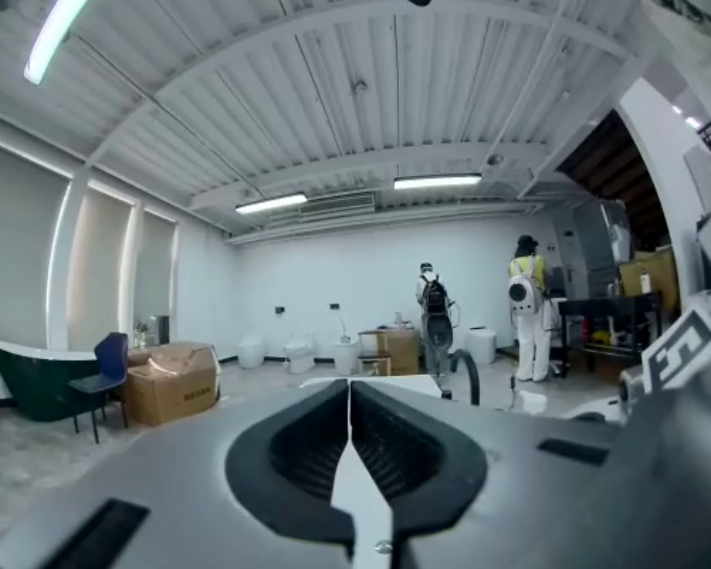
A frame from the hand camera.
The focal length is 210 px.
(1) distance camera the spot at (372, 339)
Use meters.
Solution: about 3.069 meters
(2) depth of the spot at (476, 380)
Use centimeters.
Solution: about 48.2 centimeters
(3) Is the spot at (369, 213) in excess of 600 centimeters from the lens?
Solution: no
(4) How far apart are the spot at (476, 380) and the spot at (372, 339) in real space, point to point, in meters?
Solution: about 2.649 meters
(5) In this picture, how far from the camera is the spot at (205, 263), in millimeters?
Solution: about 3643 millimeters
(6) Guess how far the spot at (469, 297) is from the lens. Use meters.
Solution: about 3.696 meters
